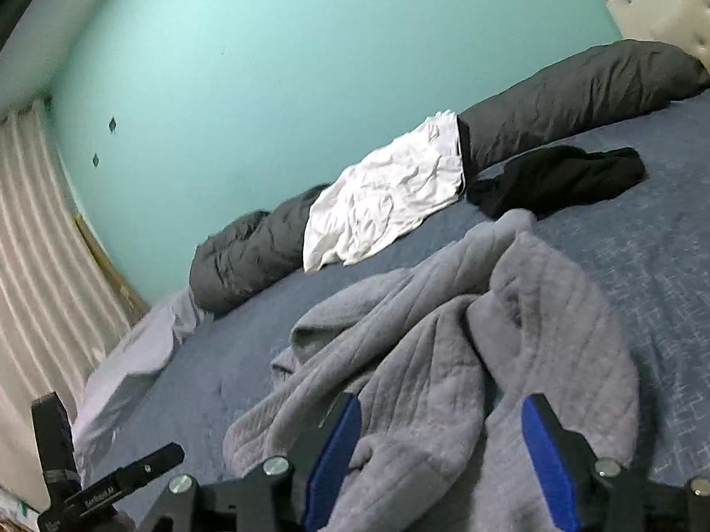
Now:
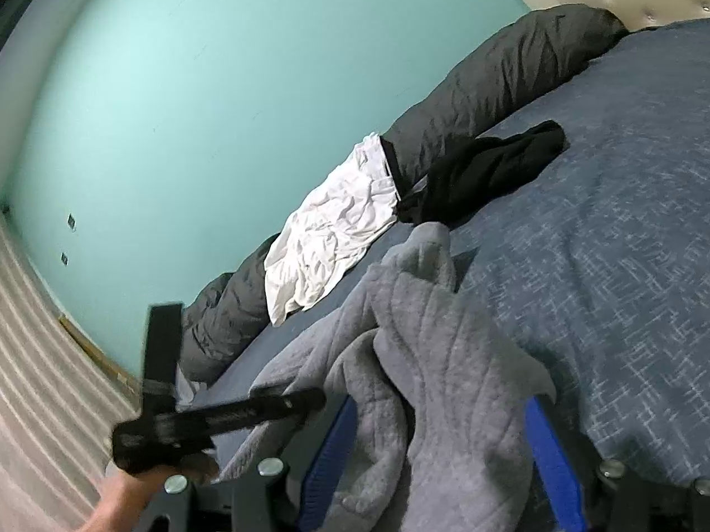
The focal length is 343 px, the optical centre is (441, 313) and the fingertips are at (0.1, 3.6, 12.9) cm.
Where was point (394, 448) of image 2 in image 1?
[475, 414]
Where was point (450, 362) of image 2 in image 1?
[592, 337]
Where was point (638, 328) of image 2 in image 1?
out of view
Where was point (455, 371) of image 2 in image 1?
[595, 346]
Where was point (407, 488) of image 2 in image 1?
[481, 456]
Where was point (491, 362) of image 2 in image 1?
[623, 345]
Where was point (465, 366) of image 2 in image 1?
[604, 343]
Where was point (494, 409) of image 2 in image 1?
[622, 385]
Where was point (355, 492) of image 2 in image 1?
[435, 452]
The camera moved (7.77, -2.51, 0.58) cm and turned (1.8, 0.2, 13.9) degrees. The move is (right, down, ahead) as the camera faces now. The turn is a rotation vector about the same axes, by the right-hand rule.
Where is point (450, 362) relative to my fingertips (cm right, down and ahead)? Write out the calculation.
In image 1: (592, 337)
Lens distortion: too large to triangulate
Depth by eye ≈ 16.7 cm
Right of the camera = (x - centre x) * depth / focal length = (450 - 441) * 16.7 / 343 = 0.4 cm
Down from the camera = (y - centre y) * depth / focal length = (362 - 313) * 16.7 / 343 = 2.4 cm
From the fingertips = (right, down, depth) - fingertips = (0.4, 2.4, 16.7) - (0.1, 3.6, 12.9) = (0.3, -1.2, 3.8) cm
Between the fingers? no
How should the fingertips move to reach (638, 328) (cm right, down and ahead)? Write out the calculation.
In image 1: out of view, so can't triangulate
Depth by eye ≈ 18.6 cm
Right of the camera ≈ 12.2 cm
Down from the camera ≈ 0.9 cm
From the fingertips = (right, down, depth) - fingertips = (12.2, 0.9, 18.6) - (0.1, 3.6, 12.9) = (12.1, -2.7, 5.7) cm
Between the fingers? no
